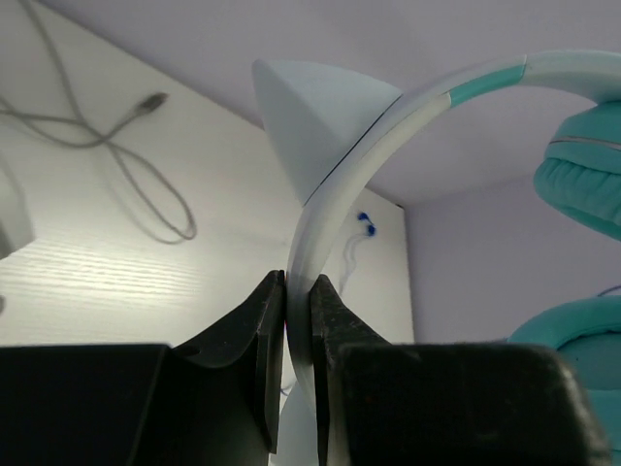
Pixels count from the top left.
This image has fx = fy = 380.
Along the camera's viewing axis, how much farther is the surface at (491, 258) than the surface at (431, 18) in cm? 42.2 cm
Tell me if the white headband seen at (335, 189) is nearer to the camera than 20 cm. Yes
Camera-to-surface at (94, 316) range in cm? 39.3 cm
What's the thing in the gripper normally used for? Listening to audio
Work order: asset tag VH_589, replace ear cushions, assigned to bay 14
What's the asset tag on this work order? VH_589
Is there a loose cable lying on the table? Yes, a grey one
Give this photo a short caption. Black gripper holding a headset's band
